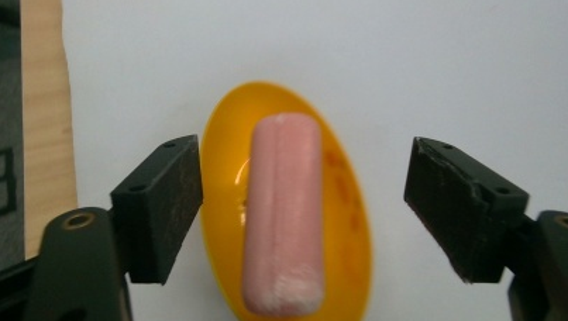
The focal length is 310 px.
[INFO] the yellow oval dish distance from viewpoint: 0.142 m.
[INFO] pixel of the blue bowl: Not found.
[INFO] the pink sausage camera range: 0.117 m.
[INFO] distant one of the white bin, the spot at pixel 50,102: Not visible.
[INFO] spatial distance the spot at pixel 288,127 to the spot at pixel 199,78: 0.113 m.
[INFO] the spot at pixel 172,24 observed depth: 0.231 m.
